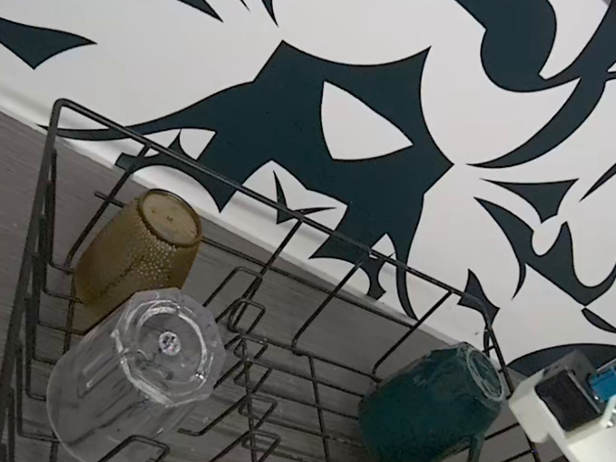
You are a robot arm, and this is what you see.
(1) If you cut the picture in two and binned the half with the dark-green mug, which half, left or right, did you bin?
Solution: right
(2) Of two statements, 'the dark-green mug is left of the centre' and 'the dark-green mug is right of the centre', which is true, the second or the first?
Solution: the second
